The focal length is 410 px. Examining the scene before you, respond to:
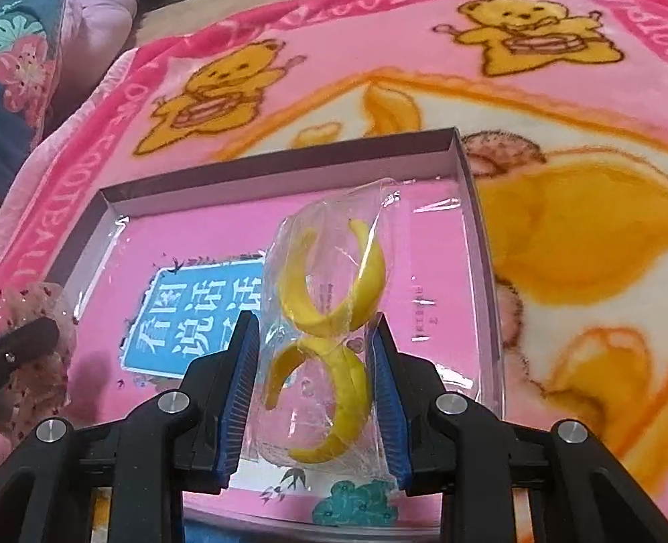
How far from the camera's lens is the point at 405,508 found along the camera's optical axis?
0.521 feet

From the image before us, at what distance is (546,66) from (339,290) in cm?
34.6

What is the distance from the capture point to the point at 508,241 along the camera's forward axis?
0.230 metres

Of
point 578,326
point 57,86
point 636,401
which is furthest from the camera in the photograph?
point 57,86

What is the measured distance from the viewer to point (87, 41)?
0.568 metres

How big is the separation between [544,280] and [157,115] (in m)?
0.465

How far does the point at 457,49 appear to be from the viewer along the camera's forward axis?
1.198 feet

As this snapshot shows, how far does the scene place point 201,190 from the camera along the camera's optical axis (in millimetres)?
307

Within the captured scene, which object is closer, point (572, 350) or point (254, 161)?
point (572, 350)

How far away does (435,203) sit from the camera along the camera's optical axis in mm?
257

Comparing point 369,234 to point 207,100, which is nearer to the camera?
point 369,234

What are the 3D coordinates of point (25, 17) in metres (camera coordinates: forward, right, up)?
(0.410, -0.480, 0.381)

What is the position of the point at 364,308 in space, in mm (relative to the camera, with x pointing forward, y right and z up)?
(108, 8, -10)

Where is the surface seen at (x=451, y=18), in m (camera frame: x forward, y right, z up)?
(0.412, 0.148, 0.299)

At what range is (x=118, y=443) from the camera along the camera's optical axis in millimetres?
62

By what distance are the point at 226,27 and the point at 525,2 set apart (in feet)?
1.428

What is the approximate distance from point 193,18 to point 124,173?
592mm

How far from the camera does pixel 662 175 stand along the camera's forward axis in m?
0.214

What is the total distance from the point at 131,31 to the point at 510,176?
3.520 ft

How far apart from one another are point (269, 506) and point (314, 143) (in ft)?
0.886

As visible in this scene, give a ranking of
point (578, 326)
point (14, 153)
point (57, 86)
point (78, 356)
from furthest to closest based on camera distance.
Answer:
1. point (57, 86)
2. point (14, 153)
3. point (78, 356)
4. point (578, 326)

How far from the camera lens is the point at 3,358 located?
15.0 centimetres

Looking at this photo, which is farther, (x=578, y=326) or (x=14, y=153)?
(x=14, y=153)
